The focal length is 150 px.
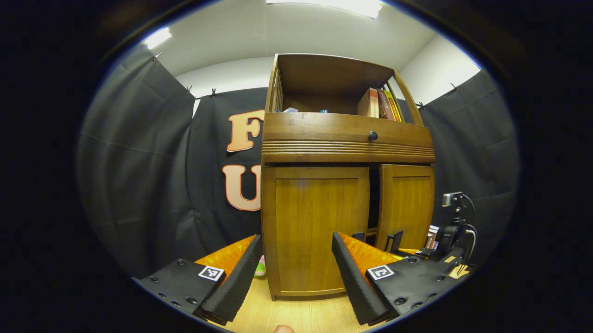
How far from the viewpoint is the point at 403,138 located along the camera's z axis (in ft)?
1.177

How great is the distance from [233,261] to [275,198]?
0.269 m

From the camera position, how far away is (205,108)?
98.2 cm

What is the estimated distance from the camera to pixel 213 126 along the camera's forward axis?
38.03 inches

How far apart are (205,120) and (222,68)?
2.798 ft

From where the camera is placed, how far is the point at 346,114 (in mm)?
822

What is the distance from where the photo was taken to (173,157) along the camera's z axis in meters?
0.695

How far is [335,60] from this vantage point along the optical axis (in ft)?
1.740

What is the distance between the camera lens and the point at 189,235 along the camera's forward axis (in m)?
0.674

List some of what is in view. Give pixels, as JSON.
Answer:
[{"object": "floor", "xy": [296, 314]}]

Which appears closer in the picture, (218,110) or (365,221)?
(365,221)

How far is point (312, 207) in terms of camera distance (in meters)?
0.355

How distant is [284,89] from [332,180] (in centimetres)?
75.8

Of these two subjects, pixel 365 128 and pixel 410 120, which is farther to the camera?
pixel 410 120

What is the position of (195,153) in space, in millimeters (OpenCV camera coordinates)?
(-695, -121, 849)

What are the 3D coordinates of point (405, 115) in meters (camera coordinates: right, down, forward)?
(0.931, -0.514, 0.934)

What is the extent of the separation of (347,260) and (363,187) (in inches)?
11.93

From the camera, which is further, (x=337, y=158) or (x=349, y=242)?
(x=337, y=158)
